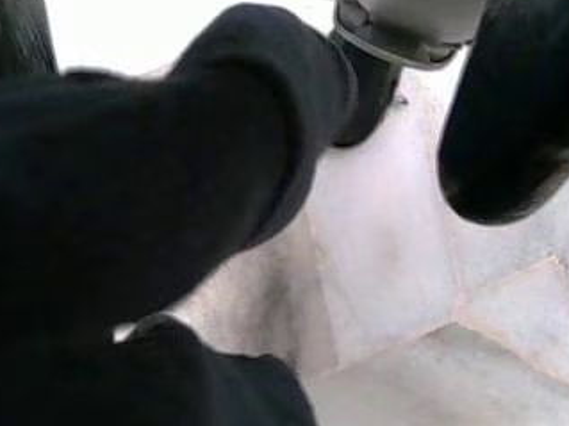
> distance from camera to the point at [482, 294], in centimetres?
63.1 cm
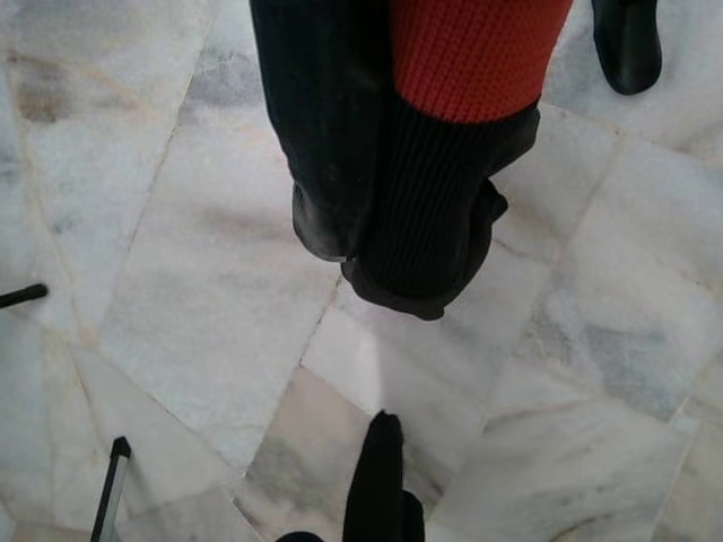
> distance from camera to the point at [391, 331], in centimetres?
66.6 cm
